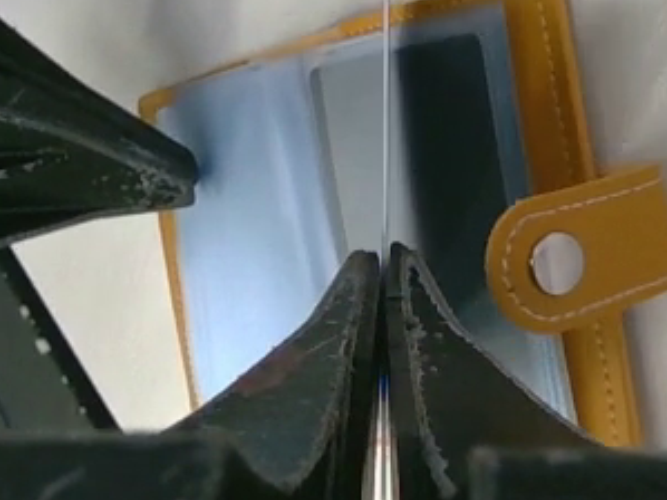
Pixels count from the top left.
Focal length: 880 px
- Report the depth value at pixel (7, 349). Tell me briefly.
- It's about 40.7 cm away.
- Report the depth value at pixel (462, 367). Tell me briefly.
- It's about 9.5 cm away.
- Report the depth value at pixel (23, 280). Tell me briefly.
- It's about 38.8 cm away.
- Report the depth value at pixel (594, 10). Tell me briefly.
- It's about 15.7 cm away.
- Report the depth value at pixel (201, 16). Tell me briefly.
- It's about 25.0 cm away.
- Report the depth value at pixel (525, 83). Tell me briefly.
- It's about 16.7 cm away.
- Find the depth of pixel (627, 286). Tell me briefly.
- Roughly 14.8 cm.
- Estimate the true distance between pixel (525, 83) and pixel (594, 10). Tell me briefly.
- approx 1.9 cm
